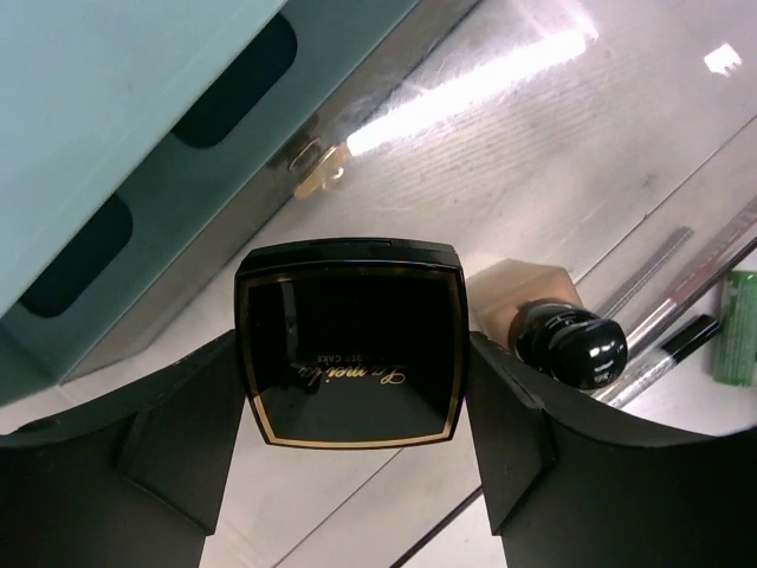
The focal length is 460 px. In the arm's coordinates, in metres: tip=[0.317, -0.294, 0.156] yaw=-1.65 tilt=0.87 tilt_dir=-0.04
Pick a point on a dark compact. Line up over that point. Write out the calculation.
Dark compact: pixel (353, 324)
Going straight down, the gripper lands at: (363, 340)
Offset right in the image: about -0.001 m
Offset up in the image: about 0.008 m
Image right, in the arm's axes = (cos(yaw), sin(yaw)) = (cos(-1.65), sin(-1.65)) = (-0.079, -0.997)
Image up, in the arm's axes = (-sin(yaw), cos(yaw)) = (0.997, -0.079)
Move = offset right * image right + offset up * image up = -0.001 * (-0.079, -0.997) + 0.008 * (0.997, -0.079) = (0.008, 0.000) m
New position = tip + move = (0.317, -0.294) + (0.008, 0.000) = (0.325, -0.294) m
Distance to move = sqrt(0.008^2 + 0.000^2) = 0.008 m
Lined up before the move (within 0.02 m)? 0.008 < 0.02, so yes
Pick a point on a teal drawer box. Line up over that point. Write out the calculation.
Teal drawer box: pixel (232, 160)
Going straight down, the gripper lands at: (363, 340)
Offset right in the image: about -0.062 m
Offset up in the image: about 0.073 m
Image right, in the arm's axes = (cos(yaw), sin(yaw)) = (cos(-1.65), sin(-1.65)) = (-0.079, -0.997)
Image up, in the arm's axes = (-sin(yaw), cos(yaw)) = (0.997, -0.079)
Move = offset right * image right + offset up * image up = -0.062 * (-0.079, -0.997) + 0.073 * (0.997, -0.079) = (0.078, 0.056) m
New position = tip + move = (0.317, -0.294) + (0.078, 0.056) = (0.395, -0.238) m
Distance to move = sqrt(0.078^2 + 0.056^2) = 0.096 m
Lined up before the move (within 0.02 m)? 0.096 >= 0.02, so no
